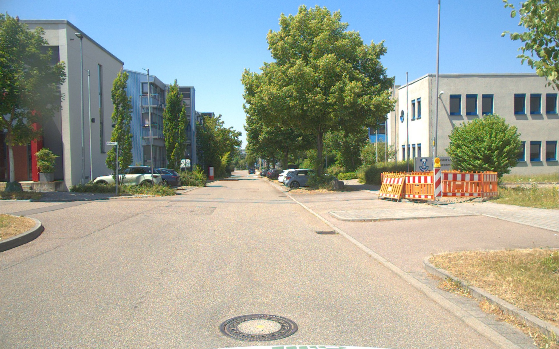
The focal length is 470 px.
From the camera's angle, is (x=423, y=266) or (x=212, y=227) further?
(x=212, y=227)

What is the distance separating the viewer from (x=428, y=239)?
10066mm

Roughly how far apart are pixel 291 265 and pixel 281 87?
2273 cm

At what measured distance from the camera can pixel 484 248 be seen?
8.77 m

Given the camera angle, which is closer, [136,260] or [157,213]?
[136,260]

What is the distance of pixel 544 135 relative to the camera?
117ft

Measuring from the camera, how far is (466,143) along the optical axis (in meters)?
23.2

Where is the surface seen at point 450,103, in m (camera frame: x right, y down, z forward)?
(14.80, -5.77, 41.82)

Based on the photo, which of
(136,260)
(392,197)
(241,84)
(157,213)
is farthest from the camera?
(241,84)

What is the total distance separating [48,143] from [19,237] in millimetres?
21003

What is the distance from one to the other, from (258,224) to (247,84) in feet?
62.9

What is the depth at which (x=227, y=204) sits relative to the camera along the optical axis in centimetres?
2115

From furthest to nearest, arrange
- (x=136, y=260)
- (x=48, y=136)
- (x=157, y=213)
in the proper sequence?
1. (x=48, y=136)
2. (x=157, y=213)
3. (x=136, y=260)

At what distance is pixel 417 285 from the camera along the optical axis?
631cm

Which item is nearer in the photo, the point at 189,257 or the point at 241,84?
the point at 189,257

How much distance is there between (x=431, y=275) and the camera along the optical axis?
22.1 ft

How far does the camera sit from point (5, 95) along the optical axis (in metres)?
21.8

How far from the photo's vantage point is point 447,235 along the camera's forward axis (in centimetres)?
1048

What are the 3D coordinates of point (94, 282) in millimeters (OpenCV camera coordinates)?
(-2568, 1434, 6358)

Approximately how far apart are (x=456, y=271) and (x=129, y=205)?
16.3 metres

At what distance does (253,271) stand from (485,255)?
3.77 metres

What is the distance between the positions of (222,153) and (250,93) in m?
40.1

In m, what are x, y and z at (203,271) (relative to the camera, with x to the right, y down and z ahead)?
(-1.22, 1.45, 7.13)
